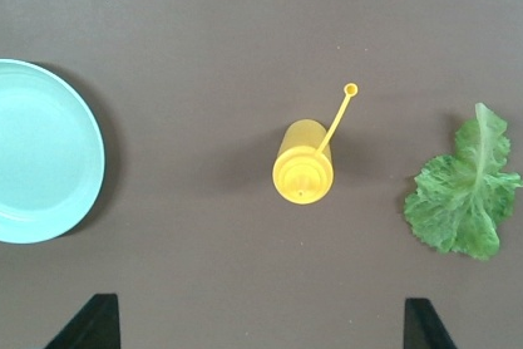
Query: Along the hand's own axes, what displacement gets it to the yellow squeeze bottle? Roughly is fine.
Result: Right by 2 cm, up by 1 cm, forward by 21 cm.
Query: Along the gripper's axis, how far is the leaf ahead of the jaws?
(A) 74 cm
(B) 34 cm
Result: (B) 34 cm
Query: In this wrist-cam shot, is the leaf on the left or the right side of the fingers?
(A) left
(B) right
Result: (B) right
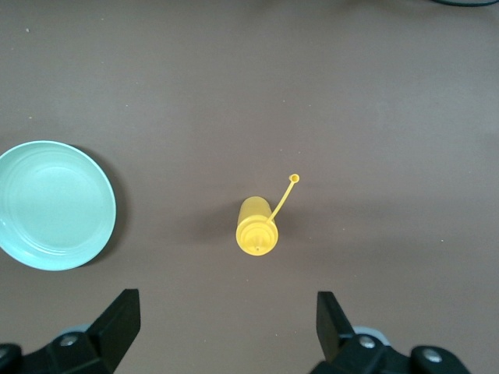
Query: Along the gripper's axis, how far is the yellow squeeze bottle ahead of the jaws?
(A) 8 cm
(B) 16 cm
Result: (B) 16 cm
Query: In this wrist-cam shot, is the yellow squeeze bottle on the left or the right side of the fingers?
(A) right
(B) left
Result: (A) right
